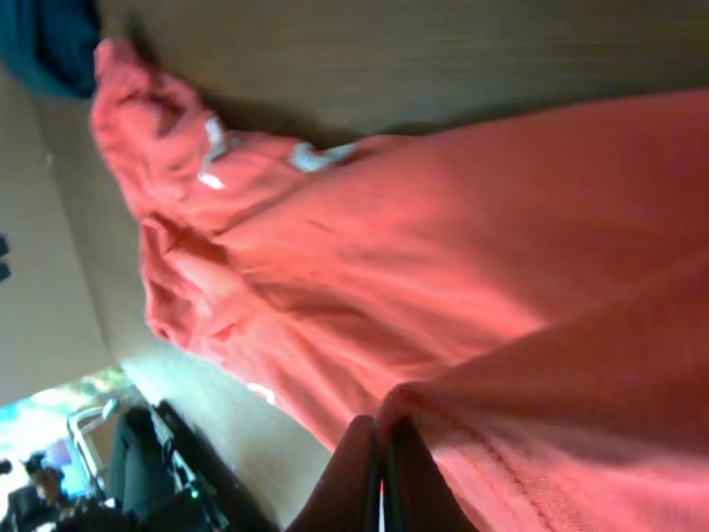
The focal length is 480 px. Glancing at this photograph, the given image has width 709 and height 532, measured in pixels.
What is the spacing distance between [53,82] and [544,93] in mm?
495

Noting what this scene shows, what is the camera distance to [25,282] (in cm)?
89.3

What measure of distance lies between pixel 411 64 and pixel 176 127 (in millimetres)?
190

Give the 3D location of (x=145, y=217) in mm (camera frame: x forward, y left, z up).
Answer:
(407, 173, 40)

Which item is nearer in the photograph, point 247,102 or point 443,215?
point 443,215

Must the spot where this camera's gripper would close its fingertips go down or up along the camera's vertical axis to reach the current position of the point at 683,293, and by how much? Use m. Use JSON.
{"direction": "up", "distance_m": 0.028}

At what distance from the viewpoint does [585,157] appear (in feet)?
0.431

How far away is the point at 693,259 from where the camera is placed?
0.375 feet

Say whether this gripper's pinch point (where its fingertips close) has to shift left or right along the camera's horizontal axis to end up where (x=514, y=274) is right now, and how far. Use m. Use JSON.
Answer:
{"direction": "right", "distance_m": 0.047}

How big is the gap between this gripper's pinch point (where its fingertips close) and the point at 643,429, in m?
0.069

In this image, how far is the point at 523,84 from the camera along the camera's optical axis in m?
0.149

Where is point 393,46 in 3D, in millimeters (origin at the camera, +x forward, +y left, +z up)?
(186, -16, 86)

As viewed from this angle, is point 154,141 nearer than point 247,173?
No

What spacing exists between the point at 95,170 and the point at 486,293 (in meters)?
0.613

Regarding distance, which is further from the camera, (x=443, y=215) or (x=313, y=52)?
(x=313, y=52)

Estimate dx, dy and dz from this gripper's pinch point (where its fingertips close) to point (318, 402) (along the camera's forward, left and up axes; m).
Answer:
(0.204, 0.027, -0.050)

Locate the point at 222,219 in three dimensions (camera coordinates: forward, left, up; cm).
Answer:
(29.5, 7.9, 2.8)

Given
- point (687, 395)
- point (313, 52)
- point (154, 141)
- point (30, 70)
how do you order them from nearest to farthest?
point (687, 395) → point (313, 52) → point (154, 141) → point (30, 70)

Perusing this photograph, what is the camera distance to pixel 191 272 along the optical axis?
365 millimetres

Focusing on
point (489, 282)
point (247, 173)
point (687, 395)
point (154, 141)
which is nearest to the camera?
point (687, 395)

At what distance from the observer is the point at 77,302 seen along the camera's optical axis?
37.34 inches

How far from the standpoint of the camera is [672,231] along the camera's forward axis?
0.119 meters

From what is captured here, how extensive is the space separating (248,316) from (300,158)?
5.28 inches

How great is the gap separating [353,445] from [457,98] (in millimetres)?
133

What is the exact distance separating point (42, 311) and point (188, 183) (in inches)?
30.82

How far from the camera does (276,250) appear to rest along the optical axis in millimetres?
262

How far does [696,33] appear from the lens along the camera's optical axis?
111mm
